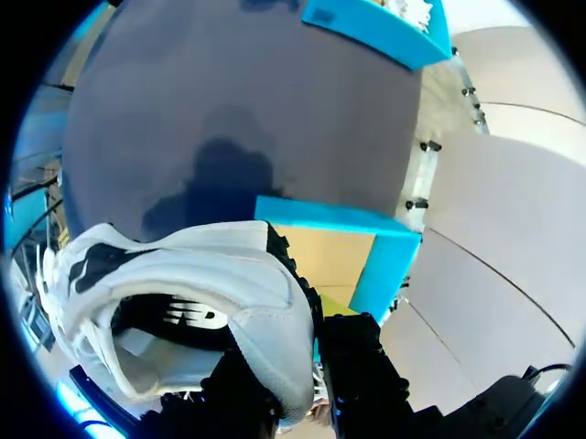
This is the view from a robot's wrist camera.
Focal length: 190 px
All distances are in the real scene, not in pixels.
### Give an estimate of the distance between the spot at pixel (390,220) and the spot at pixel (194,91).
47.7 centimetres

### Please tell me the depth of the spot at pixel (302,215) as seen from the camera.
28.4 centimetres

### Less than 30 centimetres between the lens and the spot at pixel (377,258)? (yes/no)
no

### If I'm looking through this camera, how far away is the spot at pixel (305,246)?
42.8 centimetres

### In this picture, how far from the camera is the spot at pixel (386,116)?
36.0 centimetres

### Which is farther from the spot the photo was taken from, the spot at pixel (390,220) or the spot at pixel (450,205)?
the spot at pixel (450,205)

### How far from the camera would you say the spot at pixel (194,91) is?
25.3 centimetres

